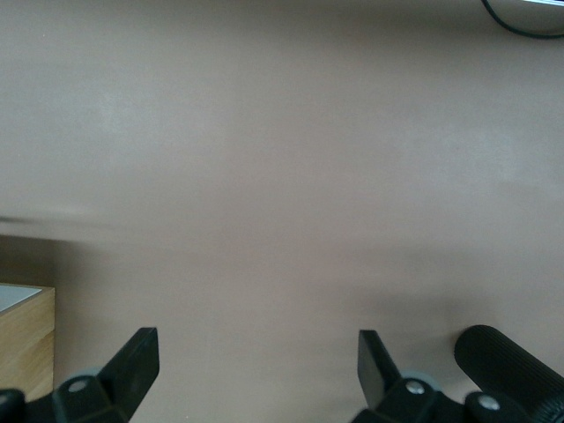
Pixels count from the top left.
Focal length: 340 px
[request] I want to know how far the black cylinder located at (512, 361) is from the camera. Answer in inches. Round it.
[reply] 20 inches
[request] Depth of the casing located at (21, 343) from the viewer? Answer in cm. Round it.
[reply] 50 centimeters
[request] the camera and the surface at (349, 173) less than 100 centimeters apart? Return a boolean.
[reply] true
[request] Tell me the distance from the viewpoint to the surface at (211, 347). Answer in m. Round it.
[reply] 0.59 meters
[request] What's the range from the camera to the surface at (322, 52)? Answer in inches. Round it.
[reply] 21 inches
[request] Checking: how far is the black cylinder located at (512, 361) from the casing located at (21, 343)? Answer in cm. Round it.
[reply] 73 centimeters
